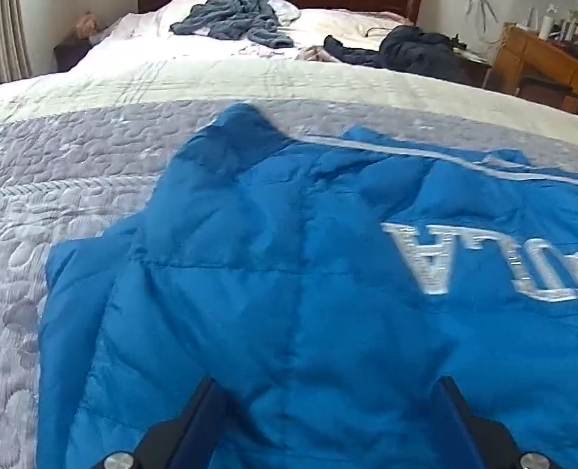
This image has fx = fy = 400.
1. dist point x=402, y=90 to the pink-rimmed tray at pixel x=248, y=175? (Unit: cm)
not in this picture
2. Find the distance between point x=434, y=341 and the camera. (Unit: cm)
13.0cm
3. Locate the blue quilted jacket with one point.
x=325, y=284
